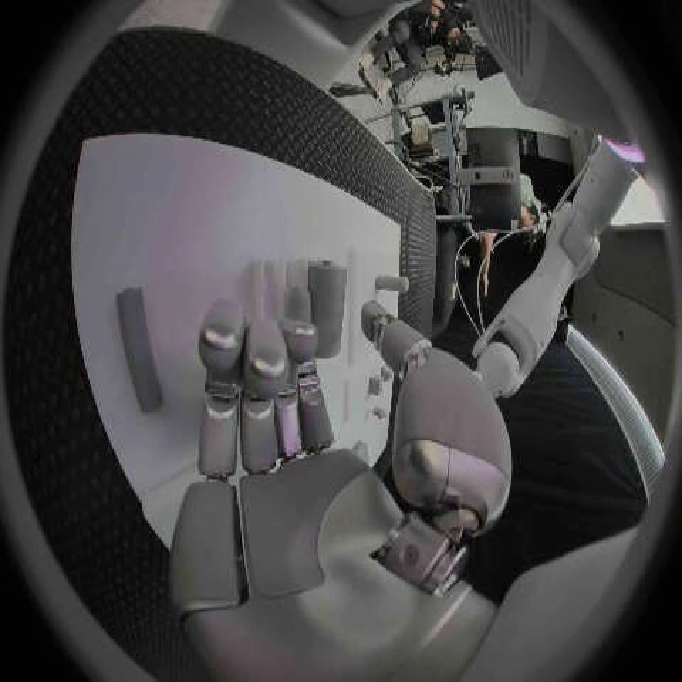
depth excess of the spot at (397, 188) over the spot at (330, 162) (inches):
5
3D dist the upright grey cylinder near (328, 306) to the spot at (397, 188) (inches):
10
the spot at (421, 242) camera depth (inches):
17
sensor-to-upright grey cylinder near (328, 306) distance (inches):
6
the spot at (367, 228) → the spot at (364, 357) length (inches):
5
greater camera distance (the spot at (364, 357), the spot at (225, 253)):
spot at (364, 357)
